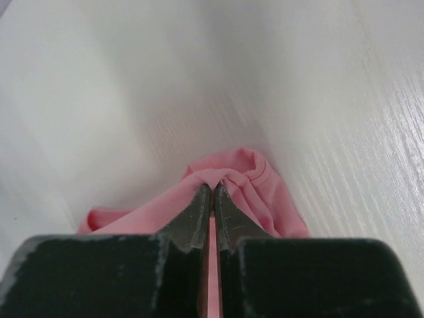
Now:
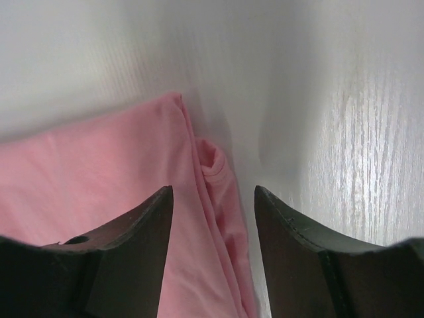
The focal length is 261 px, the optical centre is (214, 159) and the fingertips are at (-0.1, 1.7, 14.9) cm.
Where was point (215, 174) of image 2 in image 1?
[260, 175]
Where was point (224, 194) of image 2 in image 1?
[274, 194]
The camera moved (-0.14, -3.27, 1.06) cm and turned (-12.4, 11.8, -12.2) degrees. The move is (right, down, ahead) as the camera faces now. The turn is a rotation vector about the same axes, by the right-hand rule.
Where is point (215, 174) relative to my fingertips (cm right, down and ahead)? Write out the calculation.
In image 1: (260, 175)
Lens distortion: small
Corrected for the turn = (260, 175) rotated by (12.4, -11.8, 12.2) degrees = (208, 122)
Disparity in y = 122 - 174 = -52 px
Pixels from centre = 122 - 159 = -37 px
Depth = (focal length * move down - pixels from centre * move ahead) / disparity = (261 * (-3.27) - (-37) * 1.06) / (-52) = (-853.47 - (-39.22)) / (-52) = -814.25 / (-52) = 15.7 cm
Right of the camera = (x - centre x) * depth / focal length = (215 - 214) * 15.7 / 261 = 0.1 cm
Down from the camera = (y - centre y) * depth / focal length = (174 - 159) * 15.7 / 261 = 0.9 cm
Offset = (right, down, depth) - fingertips = (0.1, 0.9, 15.7) - (-0.1, 1.7, 14.9) = (0.2, -0.8, 0.8) cm
Between the fingers? maybe
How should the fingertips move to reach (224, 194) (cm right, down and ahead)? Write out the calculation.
In image 1: (274, 194)
Lens distortion: small
Corrected for the turn = (274, 194) rotated by (12.4, -11.8, 12.2) degrees = (217, 143)
Disparity in y = 143 - 194 = -51 px
Pixels from centre = 143 - 159 = -16 px
Depth = (focal length * move down - pixels from centre * move ahead) / disparity = (261 * (-3.27) - (-16) * 1.06) / (-51) = (-853.47 - (-16.96)) / (-51) = -836.51 / (-51) = 16.4 cm
Right of the camera = (x - centre x) * depth / focal length = (224 - 214) * 16.4 / 261 = 0.6 cm
Down from the camera = (y - centre y) * depth / focal length = (194 - 159) * 16.4 / 261 = 2.2 cm
Offset = (right, down, depth) - fingertips = (0.6, 2.2, 16.4) - (-0.1, 1.7, 14.9) = (0.7, 0.5, 1.5) cm
Between the fingers? maybe
